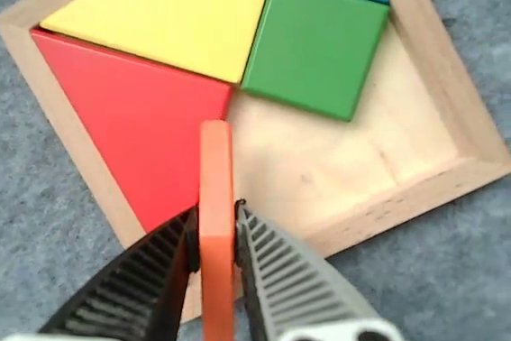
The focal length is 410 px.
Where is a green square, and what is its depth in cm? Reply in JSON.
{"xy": [317, 46], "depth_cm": 12.1}
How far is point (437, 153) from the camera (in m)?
0.129
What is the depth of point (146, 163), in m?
0.133
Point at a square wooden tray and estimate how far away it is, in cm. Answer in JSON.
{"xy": [344, 163], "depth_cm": 13.3}
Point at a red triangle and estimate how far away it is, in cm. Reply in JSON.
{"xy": [146, 127], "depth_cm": 13.1}
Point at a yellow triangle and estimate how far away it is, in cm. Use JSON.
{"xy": [177, 5], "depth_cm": 12.5}
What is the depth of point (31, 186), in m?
0.150
